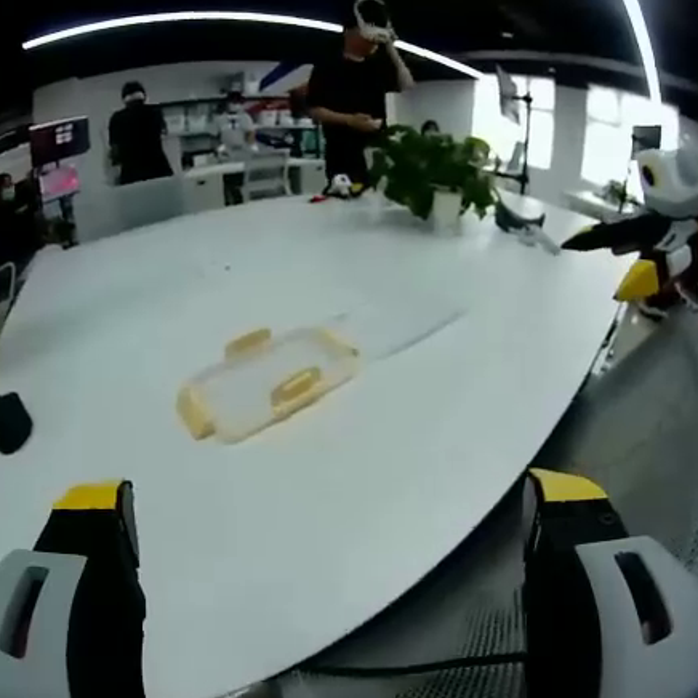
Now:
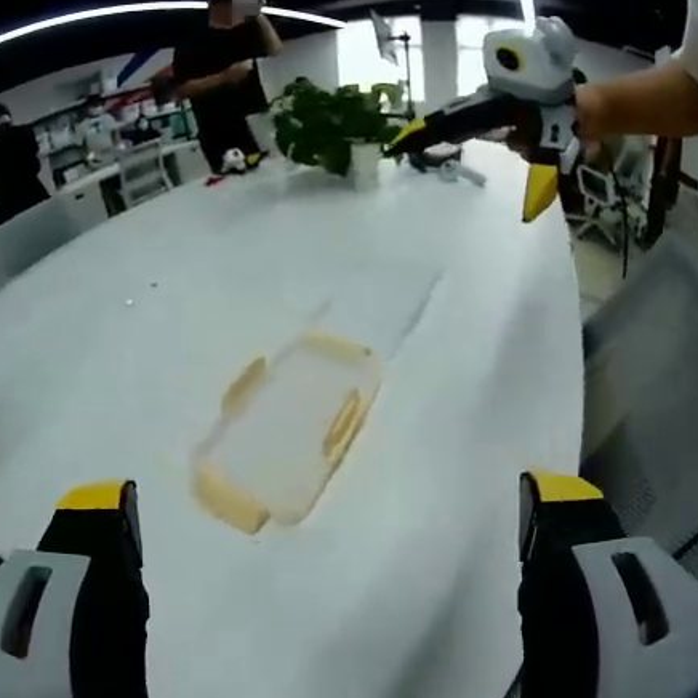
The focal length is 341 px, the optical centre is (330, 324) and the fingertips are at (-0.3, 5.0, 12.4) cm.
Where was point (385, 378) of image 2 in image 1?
[358, 375]
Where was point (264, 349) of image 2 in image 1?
[274, 326]
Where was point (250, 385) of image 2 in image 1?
[252, 346]
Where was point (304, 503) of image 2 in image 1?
[243, 432]
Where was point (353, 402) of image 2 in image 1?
[309, 374]
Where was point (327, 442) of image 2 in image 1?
[275, 394]
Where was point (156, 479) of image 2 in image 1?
[154, 389]
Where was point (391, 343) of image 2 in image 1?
[378, 354]
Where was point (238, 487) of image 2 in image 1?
[203, 408]
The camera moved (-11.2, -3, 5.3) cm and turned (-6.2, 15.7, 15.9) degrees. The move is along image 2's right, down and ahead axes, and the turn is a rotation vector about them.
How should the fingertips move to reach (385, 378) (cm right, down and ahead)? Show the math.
In image 1: (358, 375)
Lens distortion: small
Corrected for the turn = (358, 375) rotated by (6.2, -15.7, -15.9) degrees = (273, 342)
Shift in x = 273 - 385 = -112 px
Pixels from centre = 273 - 330 = -57 px
Depth = (focal length * move right - pixels from centre * move ahead) / shift = (341 * (-11.2) - (-57) * 5.3) / (-112) = (-3819.2 - (-302.1)) / (-112) = -3517.1 / (-112) = 31.4 cm
Right of the camera = (x - centre x) * depth / focal length = (385 - 330) * 31.4 / 341 = 5.1 cm
Down from the camera = (y - centre y) * depth / focal length = (378 - 324) * 31.4 / 341 = 5.0 cm
From the fingertips = (right, down, depth) - fingertips = (5.1, 5.0, 31.4) - (-0.3, 5.0, 12.4) = (5.4, 0.0, 19.0) cm
Between the fingers? no
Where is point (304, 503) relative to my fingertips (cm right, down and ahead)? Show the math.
In image 1: (243, 432)
Lens distortion: large, but it mostly cancels out here
Corrected for the turn = (243, 432) rotated by (6.2, -15.7, -15.9) degrees = (171, 436)
Shift in x = 171 - 304 = -133 px
Pixels from centre = 171 - 330 = -159 px
Depth = (focal length * move right - pixels from centre * move ahead) / shift = (341 * (-11.2) - (-159) * 5.3) / (-133) = (-3819.2 - (-842.7)) / (-133) = -2976.5 / (-133) = 22.4 cm
Right of the camera: about -1.8 cm
Down from the camera: about 13.1 cm
From the fingertips = (right, down, depth) - fingertips = (-1.8, 13.1, 22.4) - (-0.3, 5.0, 12.4) = (-1.5, 8.1, 10.0) cm
Between the fingers? no
